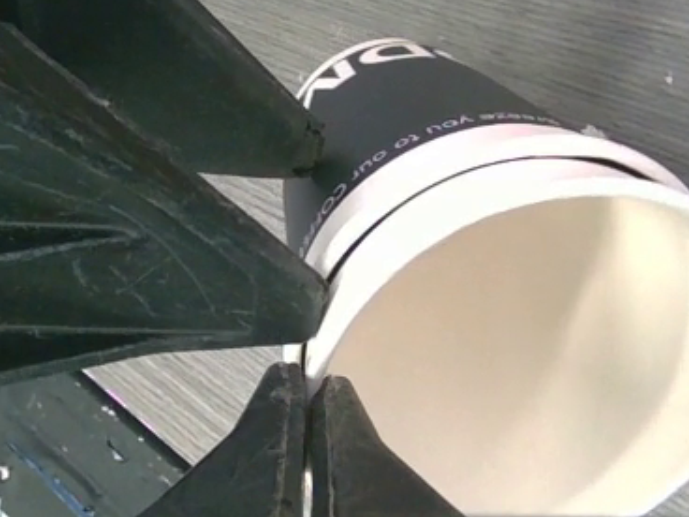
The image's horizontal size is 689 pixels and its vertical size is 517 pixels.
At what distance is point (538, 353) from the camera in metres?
0.172

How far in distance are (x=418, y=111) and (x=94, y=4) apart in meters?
0.066

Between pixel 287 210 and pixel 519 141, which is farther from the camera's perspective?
pixel 287 210

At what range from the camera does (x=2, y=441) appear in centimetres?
44.2

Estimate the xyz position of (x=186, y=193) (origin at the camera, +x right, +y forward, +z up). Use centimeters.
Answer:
(-2.3, 11.9, 0.9)

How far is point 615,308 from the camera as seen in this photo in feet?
0.534

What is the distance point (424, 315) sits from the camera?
0.170 metres

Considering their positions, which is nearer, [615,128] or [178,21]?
[178,21]

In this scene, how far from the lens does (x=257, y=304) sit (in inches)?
5.23

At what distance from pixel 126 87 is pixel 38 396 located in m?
0.304

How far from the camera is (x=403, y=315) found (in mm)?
169

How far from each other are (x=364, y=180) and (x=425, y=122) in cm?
1.9

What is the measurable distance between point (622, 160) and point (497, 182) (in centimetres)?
2.2

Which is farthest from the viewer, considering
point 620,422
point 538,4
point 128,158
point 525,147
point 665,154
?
point 538,4

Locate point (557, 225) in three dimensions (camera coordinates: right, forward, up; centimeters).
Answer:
(4.3, 16.5, 0.6)

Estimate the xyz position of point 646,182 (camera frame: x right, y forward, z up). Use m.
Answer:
(0.047, 0.127, 0.012)

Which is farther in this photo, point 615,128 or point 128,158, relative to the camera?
point 615,128

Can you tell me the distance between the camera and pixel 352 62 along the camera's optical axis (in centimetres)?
21.5

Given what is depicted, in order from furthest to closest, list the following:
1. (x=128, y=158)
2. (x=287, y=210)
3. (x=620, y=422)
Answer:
(x=287, y=210) → (x=620, y=422) → (x=128, y=158)

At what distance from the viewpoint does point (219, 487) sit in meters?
0.090

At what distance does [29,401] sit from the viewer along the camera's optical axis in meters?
0.430

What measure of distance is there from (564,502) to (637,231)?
0.183 feet
